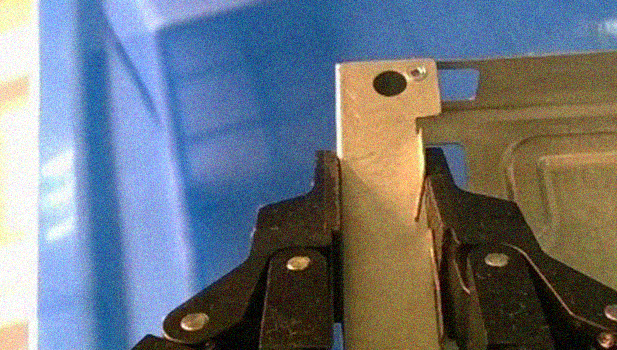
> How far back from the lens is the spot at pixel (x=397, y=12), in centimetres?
roughly 29.5 centimeters
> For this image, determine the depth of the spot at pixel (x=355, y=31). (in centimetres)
roughly 29.2 centimeters
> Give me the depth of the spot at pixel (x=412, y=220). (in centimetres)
roughly 14.9 centimeters
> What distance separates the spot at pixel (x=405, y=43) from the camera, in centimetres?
roughly 28.4 centimeters
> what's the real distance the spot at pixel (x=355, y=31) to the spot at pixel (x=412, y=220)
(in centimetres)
roughly 16.1 centimeters
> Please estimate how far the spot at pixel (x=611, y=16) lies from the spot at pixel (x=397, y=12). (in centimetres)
roughly 8.8 centimeters
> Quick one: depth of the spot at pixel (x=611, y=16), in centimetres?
roughly 27.6 centimeters
